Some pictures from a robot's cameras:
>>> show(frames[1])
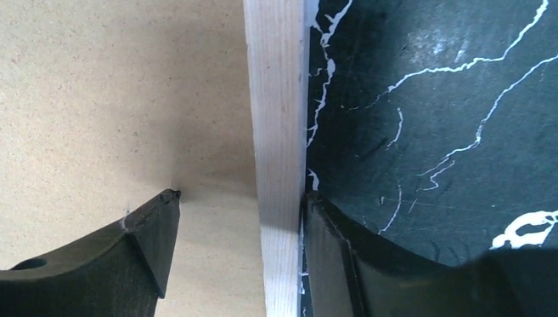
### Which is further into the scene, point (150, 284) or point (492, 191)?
Point (492, 191)

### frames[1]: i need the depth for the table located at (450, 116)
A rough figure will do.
12 centimeters

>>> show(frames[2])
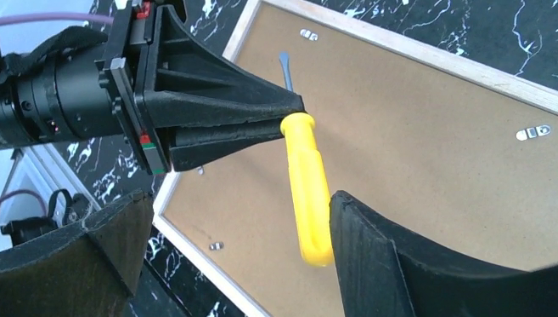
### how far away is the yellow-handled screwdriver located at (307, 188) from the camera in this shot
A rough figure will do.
17 centimeters

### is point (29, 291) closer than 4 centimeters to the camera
Nope

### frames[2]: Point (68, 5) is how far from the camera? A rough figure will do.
62 centimeters

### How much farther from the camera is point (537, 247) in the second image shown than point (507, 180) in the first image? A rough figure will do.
17 centimeters

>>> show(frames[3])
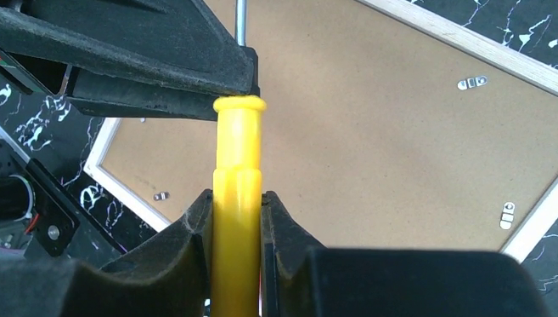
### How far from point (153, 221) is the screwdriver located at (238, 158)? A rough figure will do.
34 centimeters

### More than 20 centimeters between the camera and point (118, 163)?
Yep

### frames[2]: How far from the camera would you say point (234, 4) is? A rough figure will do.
48 centimeters

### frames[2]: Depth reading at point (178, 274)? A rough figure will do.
49 centimeters

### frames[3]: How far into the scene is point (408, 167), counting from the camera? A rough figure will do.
34 centimeters

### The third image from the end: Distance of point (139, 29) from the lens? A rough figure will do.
11 centimeters

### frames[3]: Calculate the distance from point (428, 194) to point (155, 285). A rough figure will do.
32 centimeters

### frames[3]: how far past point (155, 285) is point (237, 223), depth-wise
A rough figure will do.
6 centimeters

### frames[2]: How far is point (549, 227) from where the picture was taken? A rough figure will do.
30 centimeters

